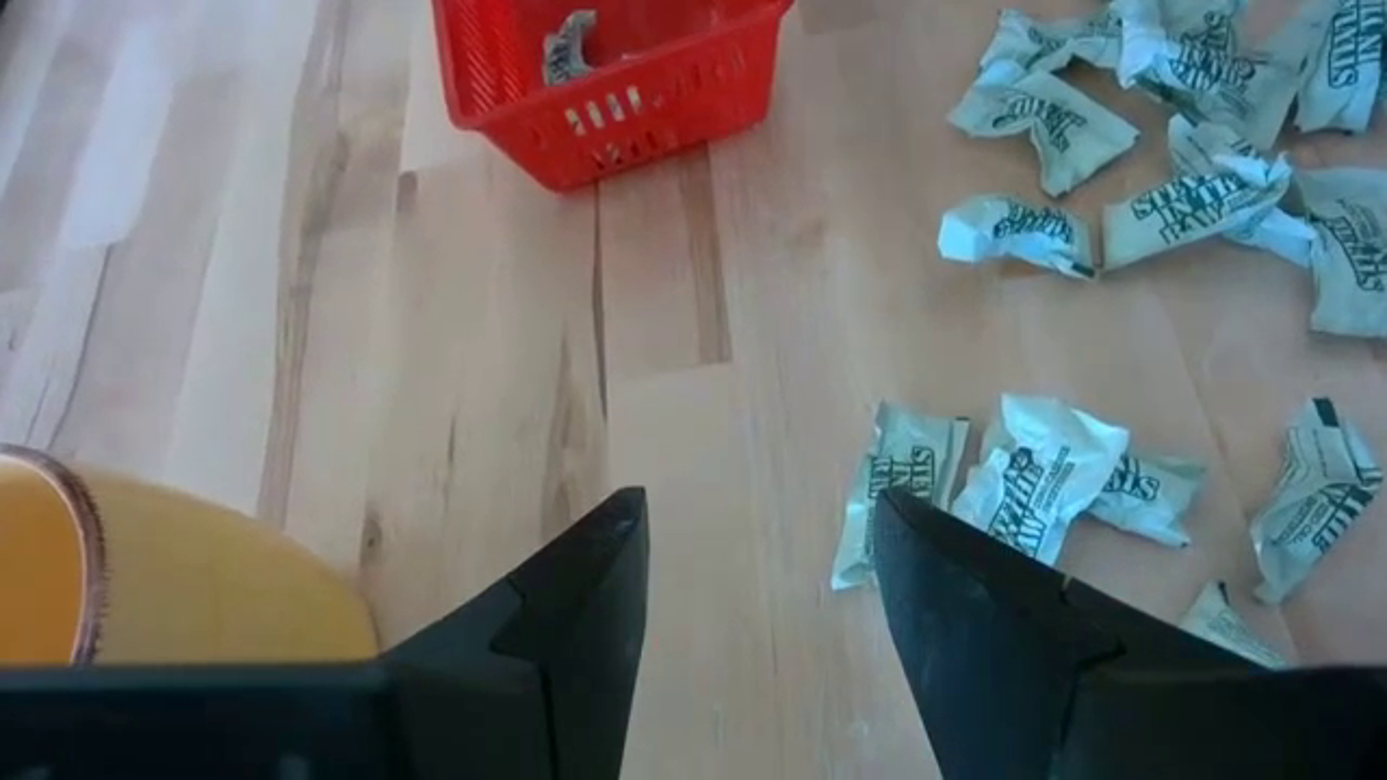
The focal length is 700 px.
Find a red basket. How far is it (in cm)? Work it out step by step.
Position in the image: (681, 53)
Endpoints: (445, 95), (768, 95)
Size in the image = 768 - 445 = 323 px
Physical size: about 10.8 cm
Depth = focal length * physical size / size in the image = 700 * 10.8 / 323 = 23.4 cm
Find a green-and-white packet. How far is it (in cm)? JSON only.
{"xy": [993, 226], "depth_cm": 20.1}
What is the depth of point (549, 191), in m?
0.272
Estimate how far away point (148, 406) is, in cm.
27.4
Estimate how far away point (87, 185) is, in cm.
33.1
